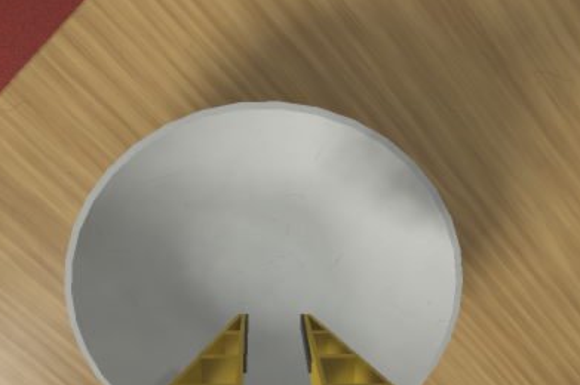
Lining my fingers up with the bowl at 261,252 takes a sideways move of 0.005 m left.
Seen from the camera, the surface at 574,144 lies at a depth of 0.199 m.
For the arm to point straight at the bowl, its up/down shift in the gripper's own frame is 0.011 m up.
